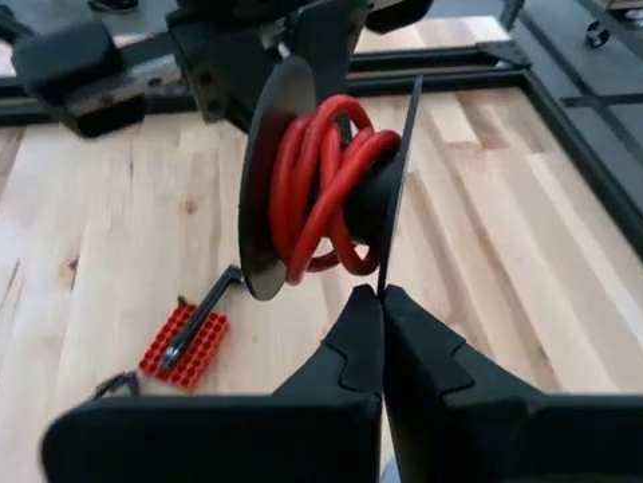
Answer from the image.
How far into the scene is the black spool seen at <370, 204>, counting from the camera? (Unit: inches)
4.5 in
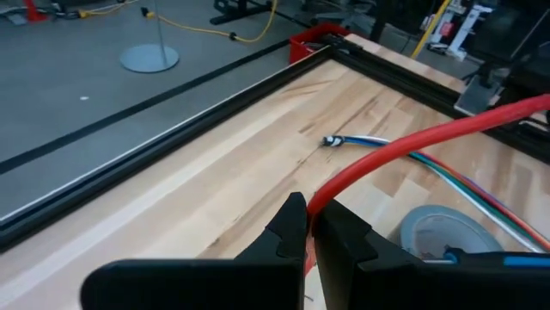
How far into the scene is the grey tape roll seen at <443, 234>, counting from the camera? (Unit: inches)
10.7 in
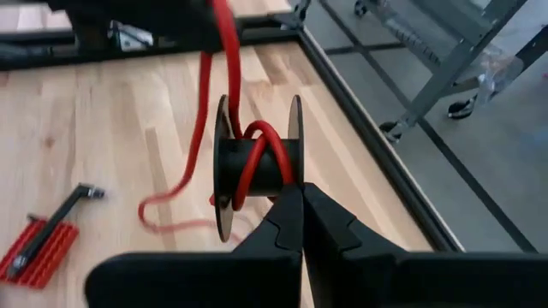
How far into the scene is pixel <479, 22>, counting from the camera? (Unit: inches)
37.1 in
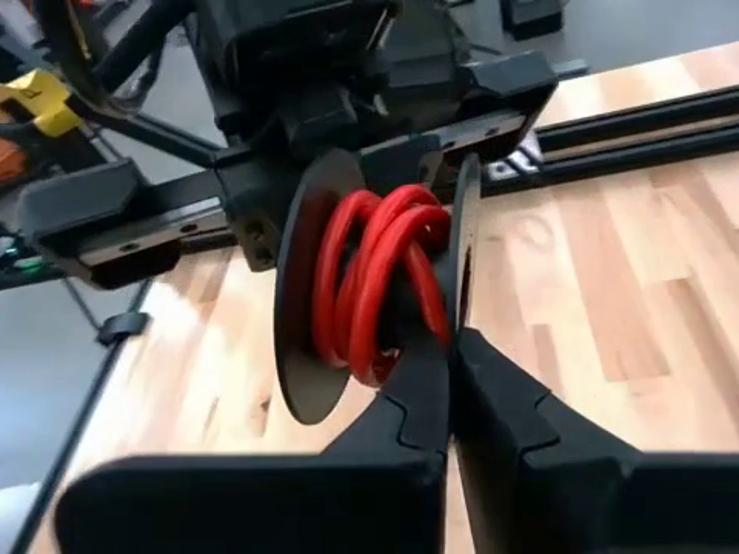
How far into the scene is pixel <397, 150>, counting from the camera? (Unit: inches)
6.6 in
